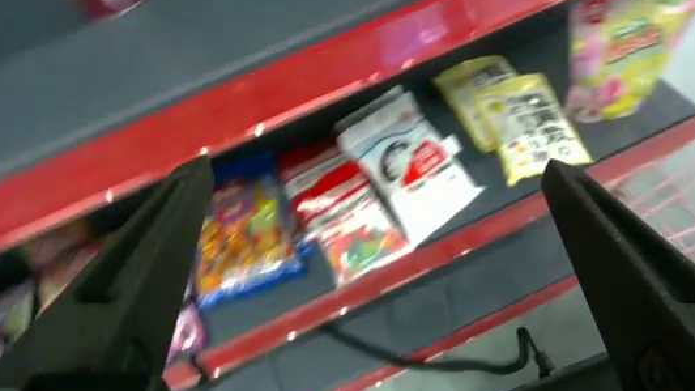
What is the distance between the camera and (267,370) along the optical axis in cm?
98.3

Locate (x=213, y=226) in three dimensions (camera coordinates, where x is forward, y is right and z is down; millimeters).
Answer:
(694, -217, 51)

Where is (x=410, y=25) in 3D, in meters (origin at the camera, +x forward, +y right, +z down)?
(0.295, 0.043, -0.117)

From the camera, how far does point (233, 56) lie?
0.989ft

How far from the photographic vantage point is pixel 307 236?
2.218 feet

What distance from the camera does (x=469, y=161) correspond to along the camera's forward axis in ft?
2.321

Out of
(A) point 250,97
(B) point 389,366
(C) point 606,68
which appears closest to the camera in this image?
(A) point 250,97

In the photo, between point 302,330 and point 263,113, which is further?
point 302,330

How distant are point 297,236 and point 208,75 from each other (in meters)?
0.412

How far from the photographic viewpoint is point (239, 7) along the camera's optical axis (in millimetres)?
335

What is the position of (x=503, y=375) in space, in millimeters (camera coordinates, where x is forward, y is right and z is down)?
(974, 351, 408)

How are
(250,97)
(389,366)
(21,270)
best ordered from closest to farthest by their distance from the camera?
(250,97)
(21,270)
(389,366)

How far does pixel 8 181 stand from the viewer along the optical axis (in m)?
0.293

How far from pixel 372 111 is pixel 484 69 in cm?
21.9

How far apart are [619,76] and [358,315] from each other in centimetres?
70.4

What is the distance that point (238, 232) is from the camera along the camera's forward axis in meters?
0.682

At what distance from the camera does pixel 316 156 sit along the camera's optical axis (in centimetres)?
75.1

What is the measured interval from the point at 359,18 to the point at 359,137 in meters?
0.407

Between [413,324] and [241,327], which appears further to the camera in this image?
[413,324]

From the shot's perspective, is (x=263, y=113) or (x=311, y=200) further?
(x=311, y=200)

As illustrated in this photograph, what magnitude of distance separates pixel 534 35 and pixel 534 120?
0.217 m

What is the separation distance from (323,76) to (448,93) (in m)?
0.523

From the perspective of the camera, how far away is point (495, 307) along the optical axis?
97.5 cm
